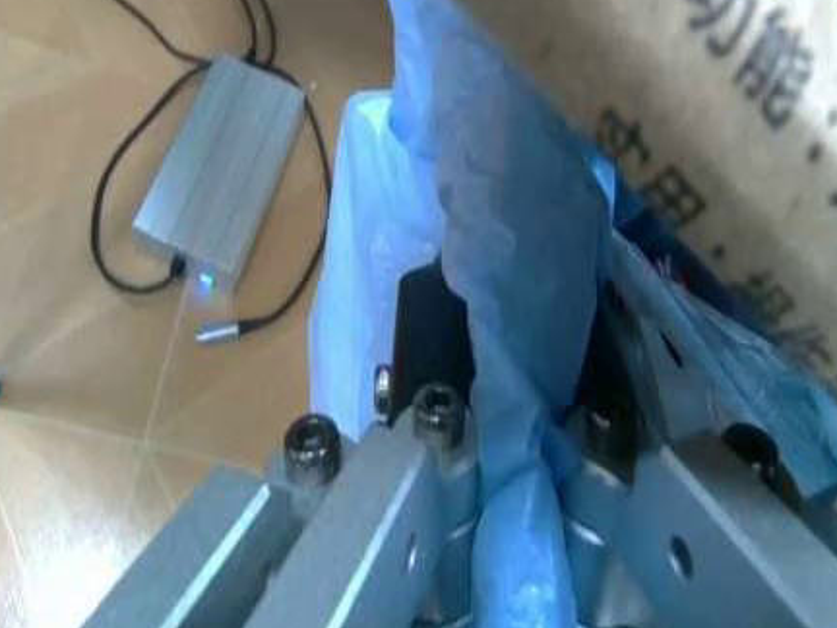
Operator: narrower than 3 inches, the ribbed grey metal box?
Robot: No
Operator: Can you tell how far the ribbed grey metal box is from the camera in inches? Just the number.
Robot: 32.5
